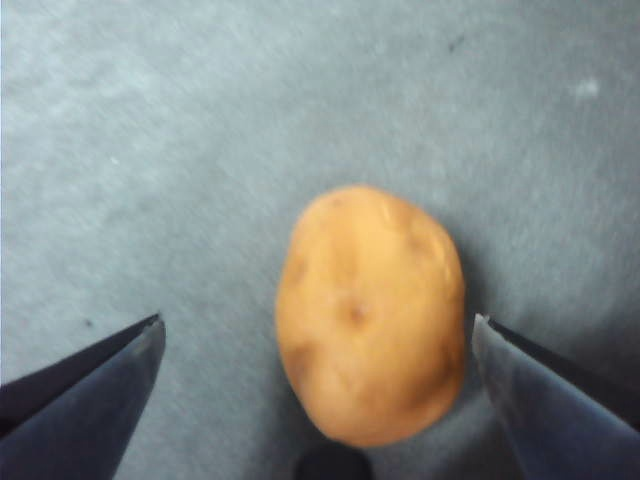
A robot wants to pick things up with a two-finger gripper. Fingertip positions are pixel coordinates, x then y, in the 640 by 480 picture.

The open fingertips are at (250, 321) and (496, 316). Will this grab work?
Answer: Yes

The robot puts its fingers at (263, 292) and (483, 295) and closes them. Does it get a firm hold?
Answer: Yes

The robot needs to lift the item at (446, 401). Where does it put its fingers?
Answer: [[251, 314], [496, 320]]

